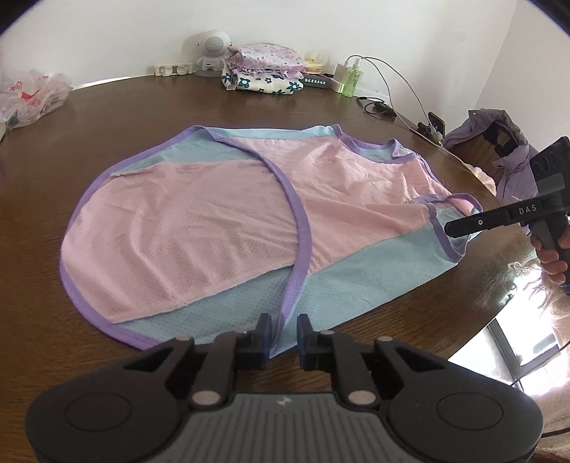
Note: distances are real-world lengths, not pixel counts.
The spot at pixel x=160, y=339 is how far from the spot at pixel x=196, y=210? Roughly is fine. Write numbers in words. -> One hundred twenty millimetres.
Find the distance between the spot at pixel x=416, y=204 and the spot at pixel x=485, y=245. Roughly is fine. Write numbers in words. -> One hundred forty-six millimetres.
How far does the spot at pixel x=485, y=245 lie from the point of view of this shot? Roughly is fine. Write numbers in words. -> Three hundred thirteen millimetres.
